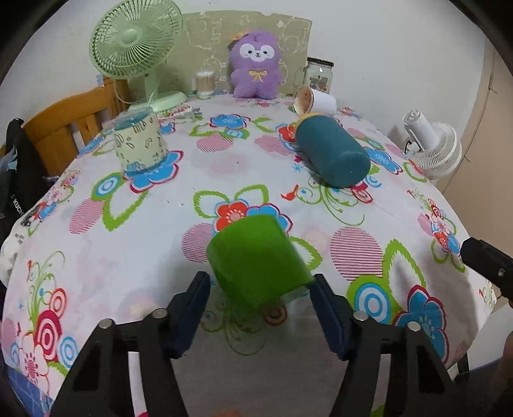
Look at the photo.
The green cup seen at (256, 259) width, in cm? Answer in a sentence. The green cup seen at (256, 259) measures 4.6 centimetres across.
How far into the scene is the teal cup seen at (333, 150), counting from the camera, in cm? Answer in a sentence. The camera sees the teal cup seen at (333, 150) at a depth of 18.5 centimetres.
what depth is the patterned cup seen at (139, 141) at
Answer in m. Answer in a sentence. The patterned cup seen at (139, 141) has a depth from the camera of 0.181 metres.
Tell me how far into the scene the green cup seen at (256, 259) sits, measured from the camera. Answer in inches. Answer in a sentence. The green cup seen at (256, 259) sits 3.9 inches from the camera.
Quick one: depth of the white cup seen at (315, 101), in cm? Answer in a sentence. The z-distance from the camera to the white cup seen at (315, 101) is 32.8 centimetres.
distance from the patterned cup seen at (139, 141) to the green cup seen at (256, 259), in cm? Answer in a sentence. The actual distance between the patterned cup seen at (139, 141) and the green cup seen at (256, 259) is close to 19.3 centimetres.
